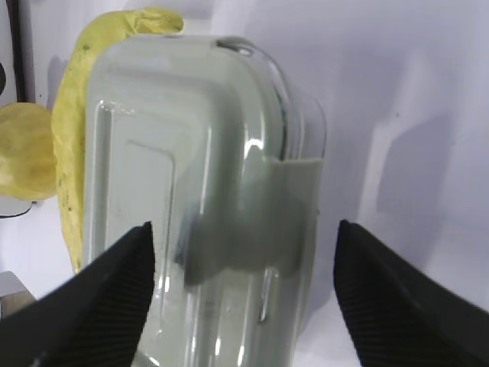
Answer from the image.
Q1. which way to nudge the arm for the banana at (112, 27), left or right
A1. left

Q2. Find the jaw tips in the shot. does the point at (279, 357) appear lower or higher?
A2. lower

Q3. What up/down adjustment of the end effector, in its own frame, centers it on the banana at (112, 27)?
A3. up 5.9 cm

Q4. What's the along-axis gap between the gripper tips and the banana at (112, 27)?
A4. 11.2 cm

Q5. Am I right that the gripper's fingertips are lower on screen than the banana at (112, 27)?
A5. yes

